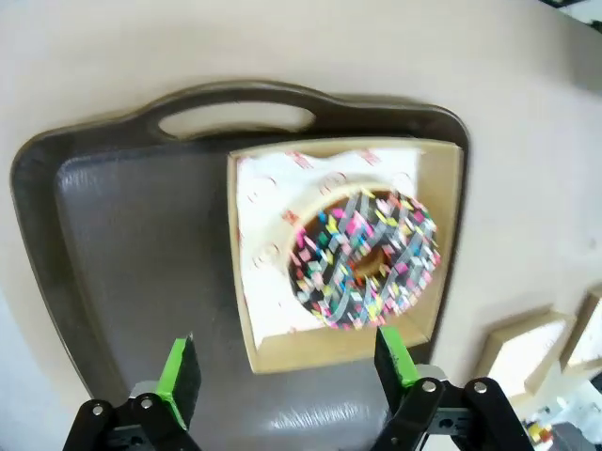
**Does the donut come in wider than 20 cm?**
No.

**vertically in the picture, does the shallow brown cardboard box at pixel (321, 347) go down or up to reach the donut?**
Up.

